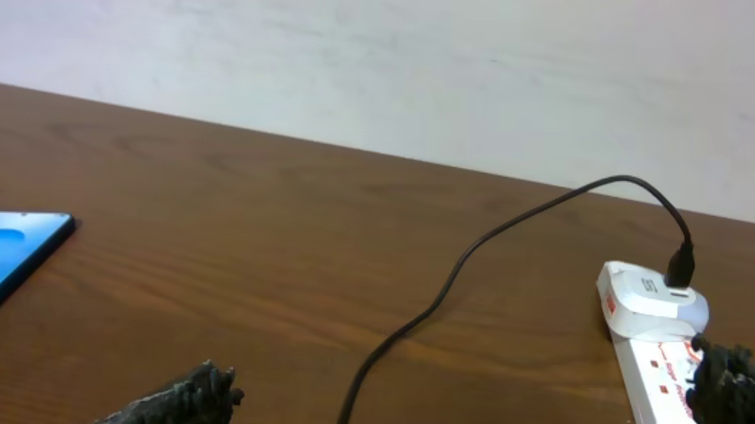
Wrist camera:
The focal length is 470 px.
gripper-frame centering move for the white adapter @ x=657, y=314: Right 5.7in / down 4.5in.
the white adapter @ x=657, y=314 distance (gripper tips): 10.7in.
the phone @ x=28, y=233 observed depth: 14.3in.
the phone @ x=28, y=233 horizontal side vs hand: Left.
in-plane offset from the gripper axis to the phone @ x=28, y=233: Left 13.1in / down 3.2in.
